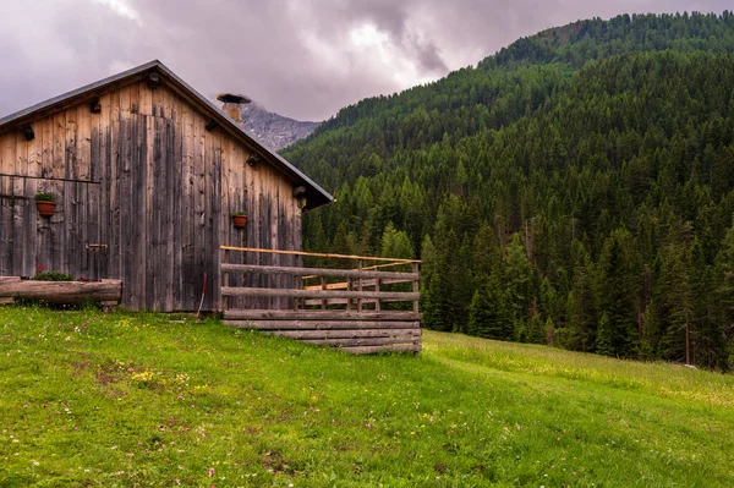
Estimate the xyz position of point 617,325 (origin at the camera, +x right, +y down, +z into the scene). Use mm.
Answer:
(33133, 10855, 67188)

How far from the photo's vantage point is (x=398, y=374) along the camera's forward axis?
13664 millimetres

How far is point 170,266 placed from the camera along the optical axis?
16.7 m

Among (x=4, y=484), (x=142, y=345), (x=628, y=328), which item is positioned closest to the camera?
(x=4, y=484)

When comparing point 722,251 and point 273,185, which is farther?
point 722,251

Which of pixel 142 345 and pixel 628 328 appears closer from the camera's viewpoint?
pixel 142 345

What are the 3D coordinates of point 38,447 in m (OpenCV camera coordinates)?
(-4.13, 2.55, 6.38)

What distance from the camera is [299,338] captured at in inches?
591

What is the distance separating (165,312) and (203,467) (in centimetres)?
1085

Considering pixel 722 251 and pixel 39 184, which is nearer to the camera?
pixel 39 184

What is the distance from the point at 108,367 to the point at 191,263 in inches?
300

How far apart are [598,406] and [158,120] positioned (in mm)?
16641

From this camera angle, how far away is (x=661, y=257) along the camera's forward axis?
259 ft

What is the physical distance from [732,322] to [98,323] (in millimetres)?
70234

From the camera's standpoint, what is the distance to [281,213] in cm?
1927

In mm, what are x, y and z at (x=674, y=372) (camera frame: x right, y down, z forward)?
(18033, 7529, 29734)

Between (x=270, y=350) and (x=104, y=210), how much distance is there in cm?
755

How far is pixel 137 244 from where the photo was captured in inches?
642

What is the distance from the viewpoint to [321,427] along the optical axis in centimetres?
859

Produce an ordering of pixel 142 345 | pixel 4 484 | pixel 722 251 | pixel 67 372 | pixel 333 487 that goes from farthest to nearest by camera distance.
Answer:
pixel 722 251
pixel 142 345
pixel 67 372
pixel 333 487
pixel 4 484

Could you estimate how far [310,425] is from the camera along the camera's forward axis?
28.3 feet

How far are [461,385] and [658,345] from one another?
201 ft

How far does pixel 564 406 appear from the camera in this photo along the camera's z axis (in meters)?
13.5
